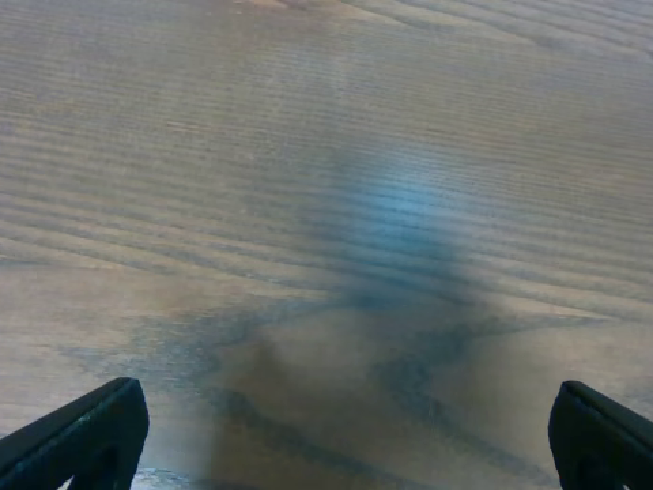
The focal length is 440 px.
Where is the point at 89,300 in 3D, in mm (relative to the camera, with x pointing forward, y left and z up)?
(182, 96, -22)

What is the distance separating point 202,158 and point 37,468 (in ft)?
0.551

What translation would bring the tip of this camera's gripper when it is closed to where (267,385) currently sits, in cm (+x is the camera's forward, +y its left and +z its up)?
(7.7, 2.6, -2.1)

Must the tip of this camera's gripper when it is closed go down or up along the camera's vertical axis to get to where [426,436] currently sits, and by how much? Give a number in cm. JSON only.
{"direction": "down", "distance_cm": 4.0}

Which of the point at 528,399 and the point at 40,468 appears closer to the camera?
the point at 40,468

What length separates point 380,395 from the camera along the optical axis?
174mm

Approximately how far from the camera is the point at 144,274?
0.618 ft

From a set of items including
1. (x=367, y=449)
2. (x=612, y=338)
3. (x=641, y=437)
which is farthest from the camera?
(x=612, y=338)

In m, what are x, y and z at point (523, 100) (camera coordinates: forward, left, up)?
(0.251, -0.114, 0.084)

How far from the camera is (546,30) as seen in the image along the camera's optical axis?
0.280 meters

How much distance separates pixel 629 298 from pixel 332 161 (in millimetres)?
156

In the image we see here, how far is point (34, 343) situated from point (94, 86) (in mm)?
132

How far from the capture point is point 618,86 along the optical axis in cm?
26.3

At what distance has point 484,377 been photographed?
180mm

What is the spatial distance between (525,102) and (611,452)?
0.225 meters

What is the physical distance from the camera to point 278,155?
220 mm

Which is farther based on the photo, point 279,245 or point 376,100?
point 376,100

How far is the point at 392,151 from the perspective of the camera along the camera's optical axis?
0.227 metres

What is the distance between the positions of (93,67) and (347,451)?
226 millimetres

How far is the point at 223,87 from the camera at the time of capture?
237 millimetres

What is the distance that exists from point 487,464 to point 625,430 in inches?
4.44

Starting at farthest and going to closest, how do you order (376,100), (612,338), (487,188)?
(376,100) → (487,188) → (612,338)

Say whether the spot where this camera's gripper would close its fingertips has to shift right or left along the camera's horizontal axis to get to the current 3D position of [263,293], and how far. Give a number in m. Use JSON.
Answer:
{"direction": "left", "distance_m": 0.030}

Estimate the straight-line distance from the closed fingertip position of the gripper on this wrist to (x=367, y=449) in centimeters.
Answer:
8.3

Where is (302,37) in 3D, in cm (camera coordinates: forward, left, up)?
(25.8, 1.4, 12.1)

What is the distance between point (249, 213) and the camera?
0.672 ft

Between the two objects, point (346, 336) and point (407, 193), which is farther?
point (407, 193)
